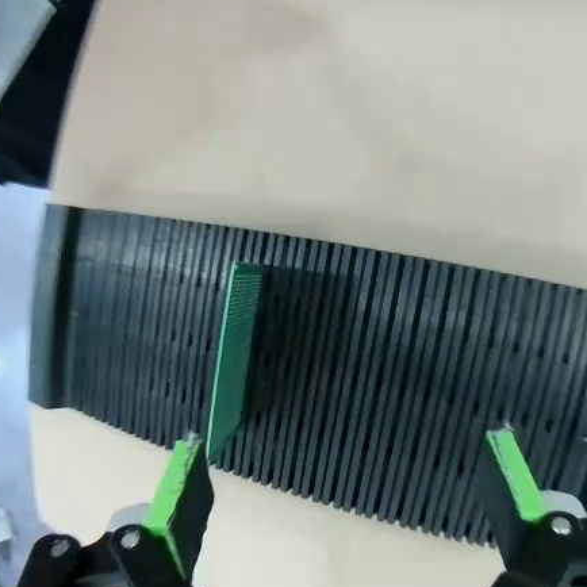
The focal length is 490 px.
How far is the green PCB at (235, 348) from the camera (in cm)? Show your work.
Real size ≈ 12.1 cm
Edges: (221, 449), (248, 263)
Size in pixels = sqrt((248 - 221)^2 + (449 - 263)^2) = 188 px
Distance from the camera = focal length * real size / size in pixels = 490 * 12.1 / 188 = 31.5 cm
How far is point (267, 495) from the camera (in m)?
0.351
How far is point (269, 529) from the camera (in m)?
0.355
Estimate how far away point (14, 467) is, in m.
1.618
